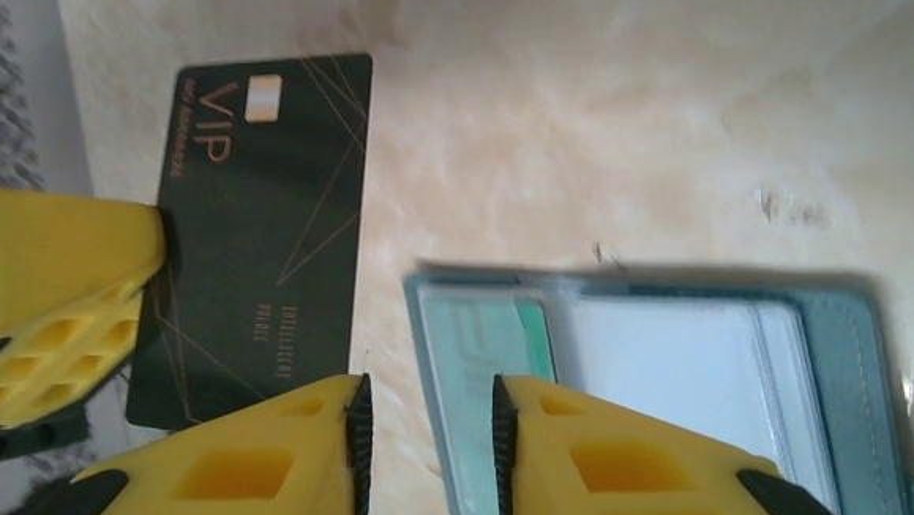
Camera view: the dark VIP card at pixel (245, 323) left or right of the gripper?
left
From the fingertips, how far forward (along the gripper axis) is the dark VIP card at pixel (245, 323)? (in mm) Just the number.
38
